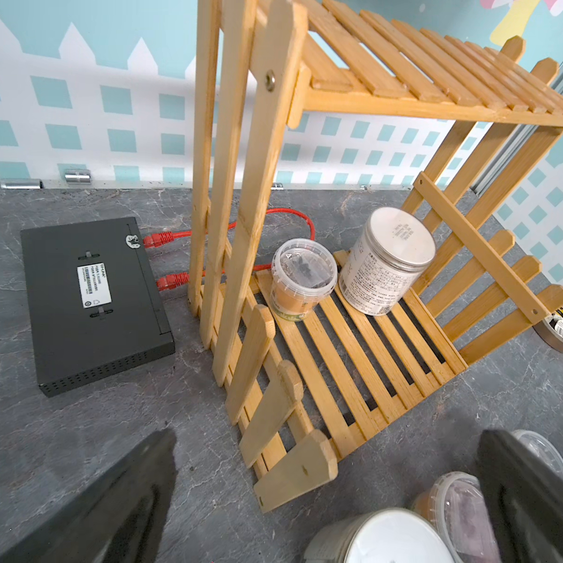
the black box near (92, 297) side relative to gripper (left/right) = left
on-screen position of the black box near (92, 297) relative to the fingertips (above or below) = above
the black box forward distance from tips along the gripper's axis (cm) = 19
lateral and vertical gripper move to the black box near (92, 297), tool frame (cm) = left: 21 and down: 6
